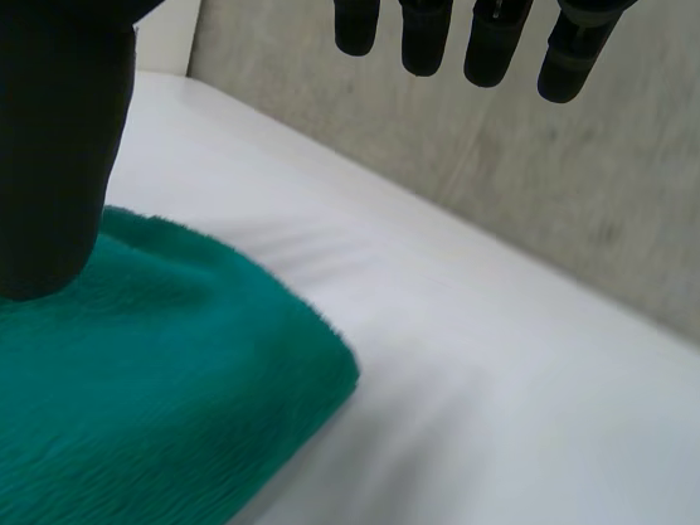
Operator: Please tell me the depth of pixel x=257, y=205 as seen from the camera. (in m)
Robot: About 0.486 m.
Operator: Estimate depth: pixel x=616, y=366. (in m)
Robot: About 0.455 m.
Operator: How far from the camera would you say pixel x=163, y=101 is, in m?
Robot: About 0.705 m.
Operator: How long would a straight line from pixel x=616, y=366 to pixel x=257, y=205 be, in m?
Robot: About 0.364 m.
